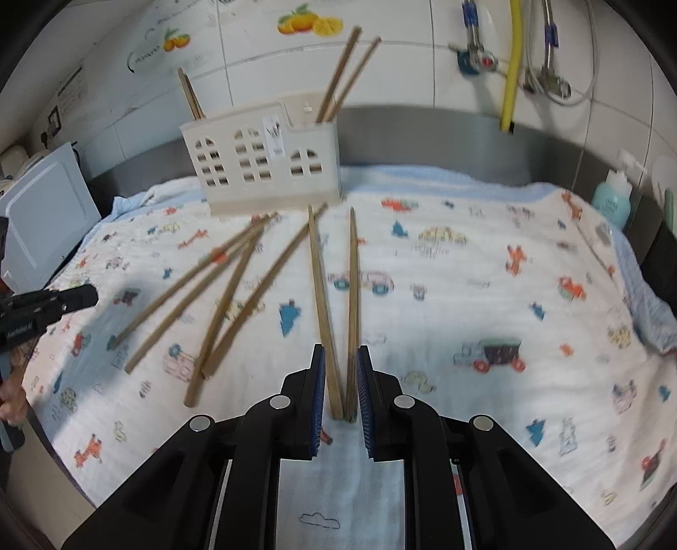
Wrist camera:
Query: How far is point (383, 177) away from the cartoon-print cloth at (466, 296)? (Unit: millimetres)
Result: approximately 242 millimetres
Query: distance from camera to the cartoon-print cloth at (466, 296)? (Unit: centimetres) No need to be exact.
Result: approximately 20 centimetres
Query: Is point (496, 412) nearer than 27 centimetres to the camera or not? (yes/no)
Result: yes
